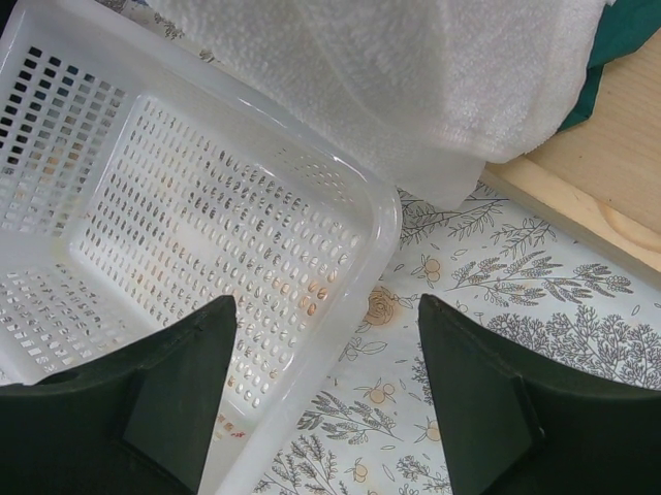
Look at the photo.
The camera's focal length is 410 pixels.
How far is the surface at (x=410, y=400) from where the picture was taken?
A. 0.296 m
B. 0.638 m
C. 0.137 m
A.
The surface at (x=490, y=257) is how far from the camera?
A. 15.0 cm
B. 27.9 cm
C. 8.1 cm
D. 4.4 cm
B.
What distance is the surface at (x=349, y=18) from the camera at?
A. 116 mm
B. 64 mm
B.
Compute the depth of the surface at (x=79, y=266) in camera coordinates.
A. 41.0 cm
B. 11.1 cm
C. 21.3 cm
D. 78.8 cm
A.
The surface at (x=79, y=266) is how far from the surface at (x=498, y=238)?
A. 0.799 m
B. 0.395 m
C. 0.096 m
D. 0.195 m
B.
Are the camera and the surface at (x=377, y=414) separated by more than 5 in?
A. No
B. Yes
B.
